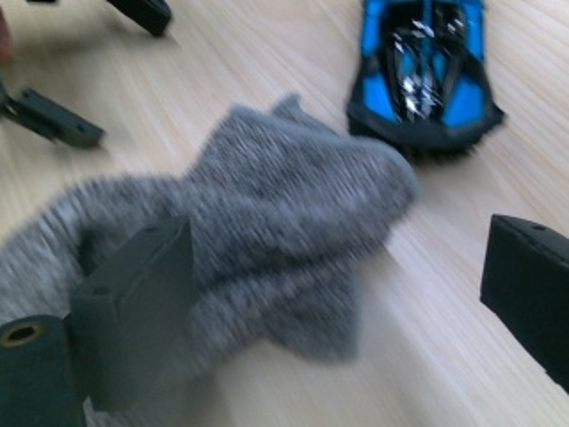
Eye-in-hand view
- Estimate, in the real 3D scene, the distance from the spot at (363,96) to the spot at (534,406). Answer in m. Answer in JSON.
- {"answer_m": 0.141}
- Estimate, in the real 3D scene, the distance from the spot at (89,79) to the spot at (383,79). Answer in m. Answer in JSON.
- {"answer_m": 0.181}
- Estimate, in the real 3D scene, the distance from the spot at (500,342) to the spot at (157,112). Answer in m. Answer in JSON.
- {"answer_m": 0.207}
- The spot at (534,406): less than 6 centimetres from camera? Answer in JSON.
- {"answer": false}
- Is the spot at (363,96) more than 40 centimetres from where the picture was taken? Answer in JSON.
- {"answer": false}
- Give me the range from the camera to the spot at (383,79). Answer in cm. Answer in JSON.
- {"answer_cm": 17.9}
